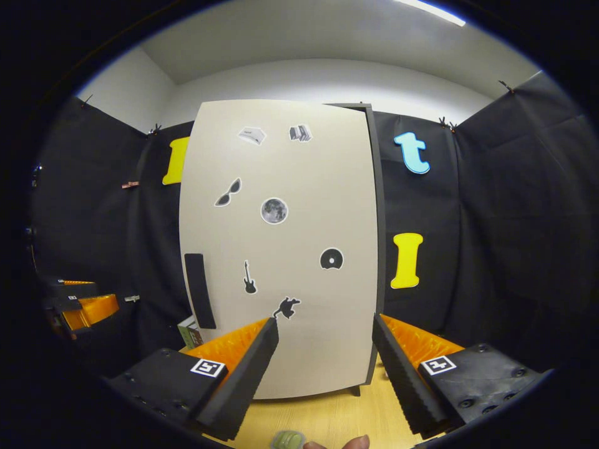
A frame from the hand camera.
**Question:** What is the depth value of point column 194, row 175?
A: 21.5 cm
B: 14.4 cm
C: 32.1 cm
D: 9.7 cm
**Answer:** C

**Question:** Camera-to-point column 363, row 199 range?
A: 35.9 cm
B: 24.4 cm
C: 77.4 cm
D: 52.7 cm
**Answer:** A

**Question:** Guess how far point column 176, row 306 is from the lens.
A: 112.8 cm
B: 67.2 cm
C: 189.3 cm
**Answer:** B

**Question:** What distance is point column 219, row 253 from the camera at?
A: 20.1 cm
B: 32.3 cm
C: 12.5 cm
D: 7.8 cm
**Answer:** B

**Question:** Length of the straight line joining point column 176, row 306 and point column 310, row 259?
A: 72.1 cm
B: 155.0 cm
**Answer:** A

